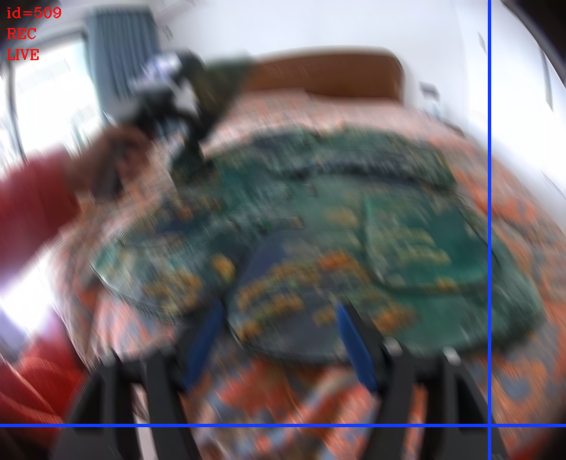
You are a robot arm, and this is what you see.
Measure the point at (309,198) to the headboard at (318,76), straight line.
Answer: About 184.0 centimetres apart.
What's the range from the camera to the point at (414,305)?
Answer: Depth: 13.0 centimetres.
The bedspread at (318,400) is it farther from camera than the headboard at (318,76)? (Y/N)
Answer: N
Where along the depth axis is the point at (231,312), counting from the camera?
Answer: That's 15.4 centimetres.
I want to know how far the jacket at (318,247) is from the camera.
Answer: Roughly 19.5 centimetres.
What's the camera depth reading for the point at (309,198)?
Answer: Roughly 26.9 centimetres.
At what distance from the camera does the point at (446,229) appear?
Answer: Roughly 17.7 centimetres.
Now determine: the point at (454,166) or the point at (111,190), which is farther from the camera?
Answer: The farther one is the point at (454,166).
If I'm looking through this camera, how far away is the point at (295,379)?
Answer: It's about 14.5 centimetres away.
